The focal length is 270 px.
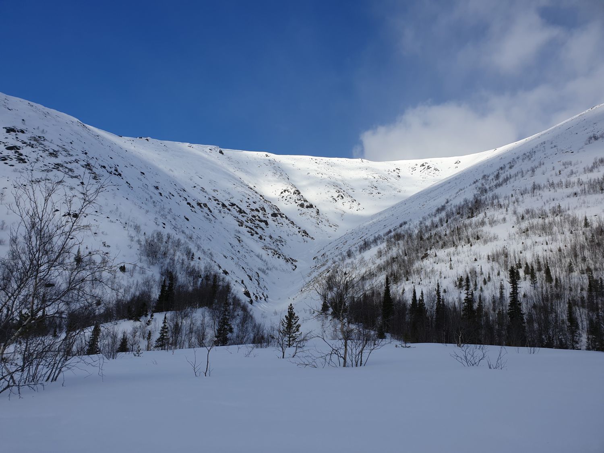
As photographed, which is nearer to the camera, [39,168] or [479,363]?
[479,363]

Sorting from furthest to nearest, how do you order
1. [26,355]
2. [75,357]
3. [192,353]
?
[192,353] → [75,357] → [26,355]

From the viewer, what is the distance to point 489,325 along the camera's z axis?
33469mm

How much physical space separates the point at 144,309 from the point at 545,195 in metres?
70.8

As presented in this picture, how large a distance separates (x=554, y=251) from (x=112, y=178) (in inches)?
3001

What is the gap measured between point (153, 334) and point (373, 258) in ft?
139

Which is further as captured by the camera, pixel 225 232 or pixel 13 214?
pixel 225 232

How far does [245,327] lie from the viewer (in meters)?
38.8

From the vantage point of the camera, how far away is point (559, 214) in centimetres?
4562

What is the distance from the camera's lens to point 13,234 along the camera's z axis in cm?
3300

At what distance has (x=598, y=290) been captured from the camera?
103ft

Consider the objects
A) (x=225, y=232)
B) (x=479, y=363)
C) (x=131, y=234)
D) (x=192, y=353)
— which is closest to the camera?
(x=479, y=363)

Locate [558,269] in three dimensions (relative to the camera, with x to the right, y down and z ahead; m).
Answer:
(34.62, 5.76, 36.94)

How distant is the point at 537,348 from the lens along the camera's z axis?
1627 cm

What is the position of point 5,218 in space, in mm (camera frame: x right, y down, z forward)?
(-37445, -1068, 34531)

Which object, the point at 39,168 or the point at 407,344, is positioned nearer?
the point at 407,344

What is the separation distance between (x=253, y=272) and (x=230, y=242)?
11604 millimetres

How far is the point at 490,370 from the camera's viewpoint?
8.76m

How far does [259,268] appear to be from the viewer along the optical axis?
64.8m

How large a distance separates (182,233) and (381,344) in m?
44.5

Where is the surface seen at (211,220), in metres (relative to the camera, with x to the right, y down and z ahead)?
(-24.07, -1.61, 72.81)

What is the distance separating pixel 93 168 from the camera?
2076 inches

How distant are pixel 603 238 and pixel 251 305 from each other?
51.3 meters
